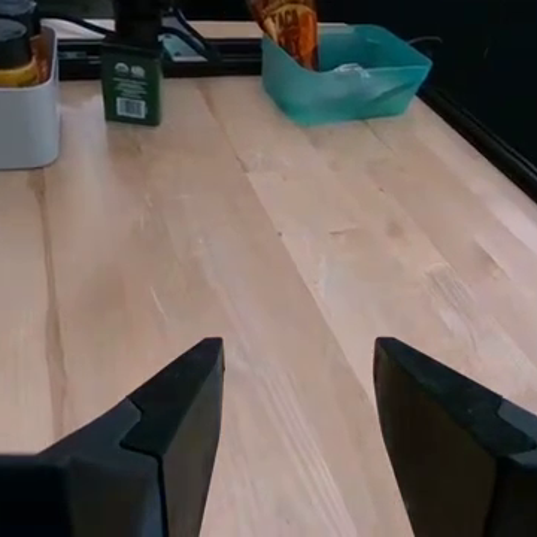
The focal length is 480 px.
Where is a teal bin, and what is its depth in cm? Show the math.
Position in the image: (333, 96)
Endpoints: (263, 83), (430, 62)
Apparent span = √((430 - 263)² + (83 - 62)²) = 168 px
Actual span ≈ 20.4 cm
Depth = focal length × actual span / apparent span = 480 × 20.4 / 168 = 58.3 cm
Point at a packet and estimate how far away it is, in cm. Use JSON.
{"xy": [290, 24], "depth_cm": 55.7}
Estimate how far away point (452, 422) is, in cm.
6.9
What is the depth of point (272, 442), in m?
0.292
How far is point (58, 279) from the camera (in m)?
0.357
